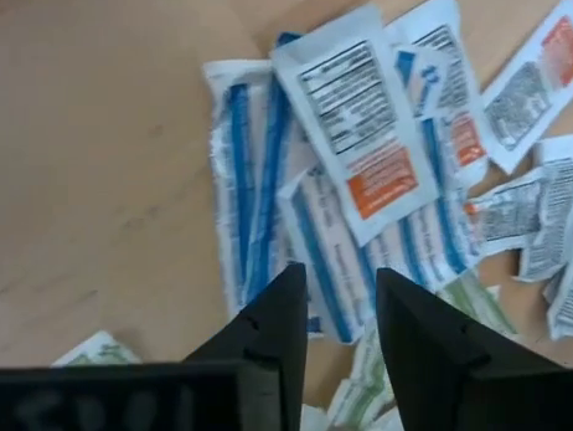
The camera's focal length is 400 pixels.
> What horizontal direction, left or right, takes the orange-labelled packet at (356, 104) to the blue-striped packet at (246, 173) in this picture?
left
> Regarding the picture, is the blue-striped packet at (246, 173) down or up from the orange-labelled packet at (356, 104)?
down
